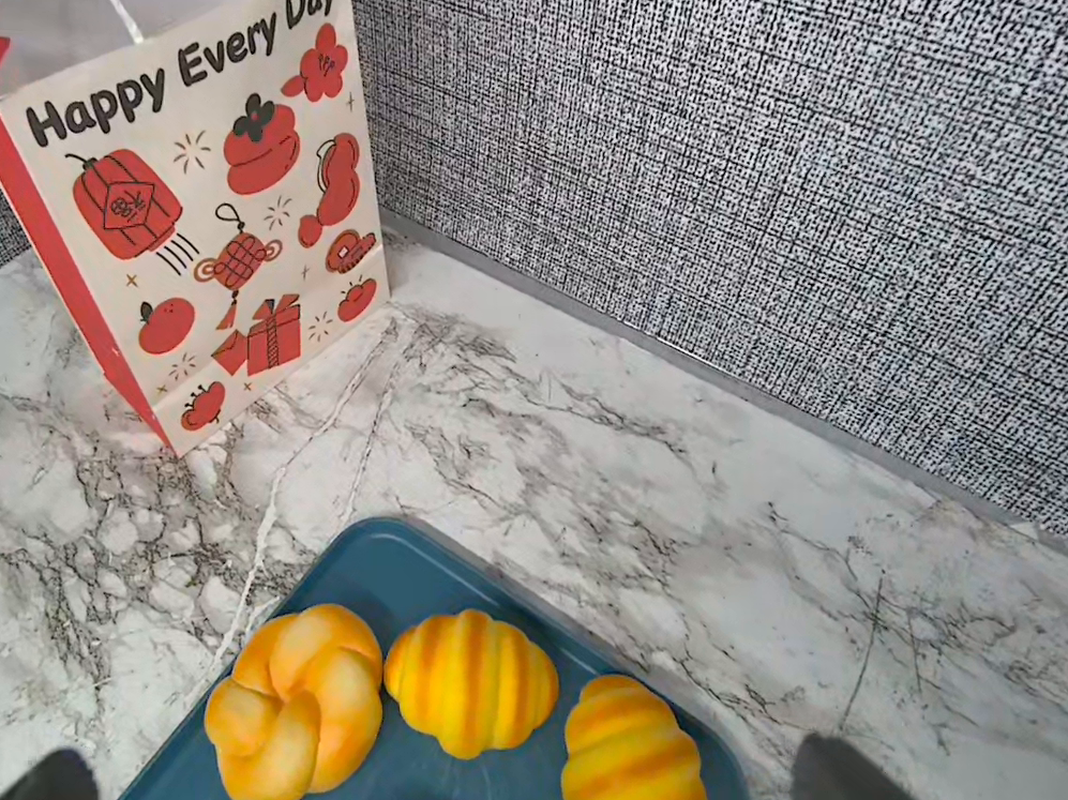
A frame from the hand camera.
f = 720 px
Input: Looking at the picture, what's the actual width of the round bun @ (294, 714)? In inches, please.
Output: 3.6 inches
